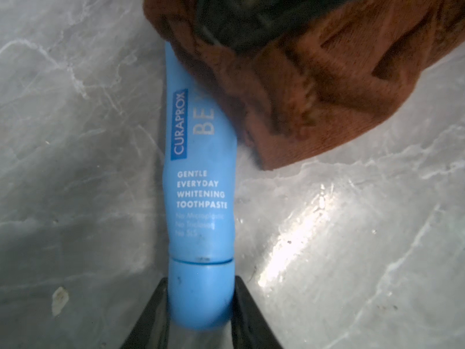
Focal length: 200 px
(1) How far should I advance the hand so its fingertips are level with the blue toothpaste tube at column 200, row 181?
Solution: 1.1 cm
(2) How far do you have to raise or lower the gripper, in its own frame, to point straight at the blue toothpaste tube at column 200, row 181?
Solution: 4.8 cm up
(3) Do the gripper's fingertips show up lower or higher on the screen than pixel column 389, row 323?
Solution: higher
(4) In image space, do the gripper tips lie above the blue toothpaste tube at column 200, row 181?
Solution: no
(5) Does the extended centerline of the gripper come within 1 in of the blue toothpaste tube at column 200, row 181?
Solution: no
